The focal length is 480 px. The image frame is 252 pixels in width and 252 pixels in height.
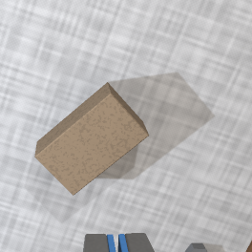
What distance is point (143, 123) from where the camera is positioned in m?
0.433

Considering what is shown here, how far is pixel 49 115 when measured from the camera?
42.8 centimetres

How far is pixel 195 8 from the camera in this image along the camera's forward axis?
0.411m

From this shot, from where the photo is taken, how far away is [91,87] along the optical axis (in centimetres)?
42.4

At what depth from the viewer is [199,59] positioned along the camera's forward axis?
0.427 metres

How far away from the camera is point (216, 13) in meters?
0.415

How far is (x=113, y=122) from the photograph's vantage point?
1.310ft

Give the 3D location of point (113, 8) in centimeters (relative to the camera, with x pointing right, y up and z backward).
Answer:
(-1.1, 9.9, -40.3)

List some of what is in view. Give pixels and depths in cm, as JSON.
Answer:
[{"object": "box", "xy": [90, 139], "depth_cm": 40.2}]

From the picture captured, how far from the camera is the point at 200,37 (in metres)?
0.420

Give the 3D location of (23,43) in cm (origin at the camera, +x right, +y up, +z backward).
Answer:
(-8.7, 7.1, -40.4)
